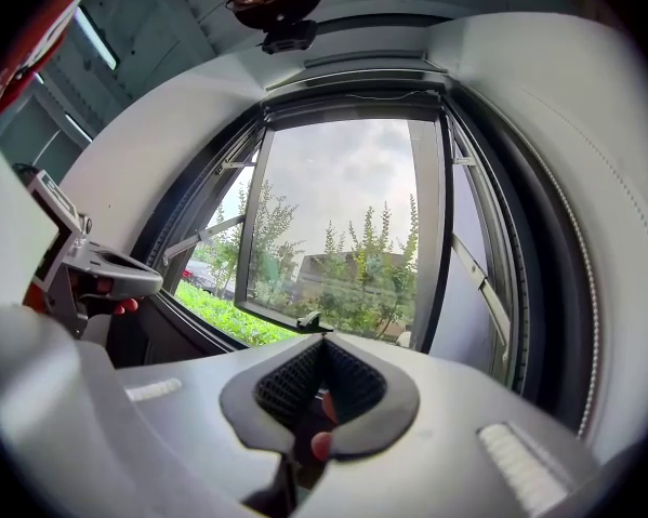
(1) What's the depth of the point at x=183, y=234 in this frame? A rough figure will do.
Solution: Approximately 37 centimeters.
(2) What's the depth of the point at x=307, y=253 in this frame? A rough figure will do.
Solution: Approximately 55 centimeters.
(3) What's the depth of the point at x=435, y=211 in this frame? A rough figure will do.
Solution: Approximately 42 centimeters.
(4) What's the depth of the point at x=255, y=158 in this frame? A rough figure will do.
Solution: Approximately 56 centimeters.
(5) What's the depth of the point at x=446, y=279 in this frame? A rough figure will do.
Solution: Approximately 37 centimeters.
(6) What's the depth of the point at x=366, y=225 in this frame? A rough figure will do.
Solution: Approximately 49 centimeters.
